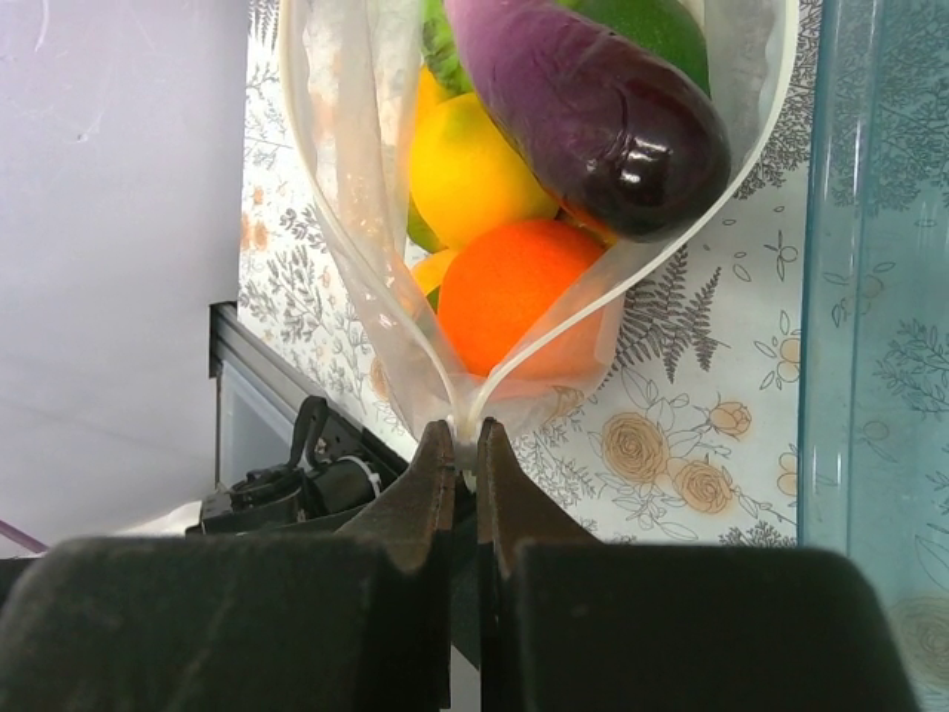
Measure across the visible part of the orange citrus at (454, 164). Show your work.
True size ≈ 4.9 cm
Endpoints: (422, 121), (500, 224)
Size in pixels = √((500 − 422)² + (224 − 121)²) = 129 px
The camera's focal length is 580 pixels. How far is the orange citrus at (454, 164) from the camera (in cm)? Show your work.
Depth = focal length × true size / size in pixels = 580 × 4.9 / 129 = 22.0 cm
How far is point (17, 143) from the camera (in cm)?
47.2
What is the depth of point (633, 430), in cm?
31.3
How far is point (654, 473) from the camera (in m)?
0.309
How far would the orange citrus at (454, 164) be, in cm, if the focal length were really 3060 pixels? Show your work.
Depth = focal length × true size / size in pixels = 3060 × 4.9 / 129 = 116.2 cm
